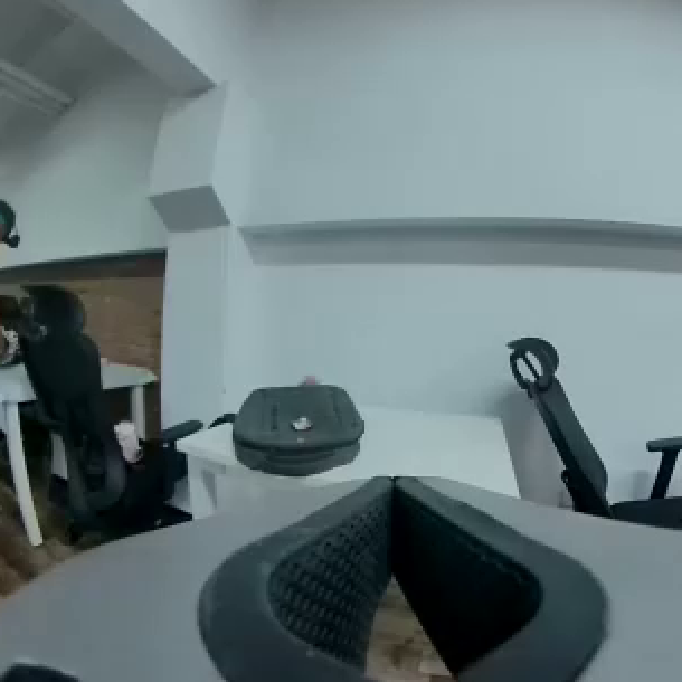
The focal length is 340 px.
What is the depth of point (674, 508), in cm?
87.4
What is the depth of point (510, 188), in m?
1.17
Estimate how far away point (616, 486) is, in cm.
116.4
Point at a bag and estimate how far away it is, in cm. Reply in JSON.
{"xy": [294, 441], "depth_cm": 68.2}
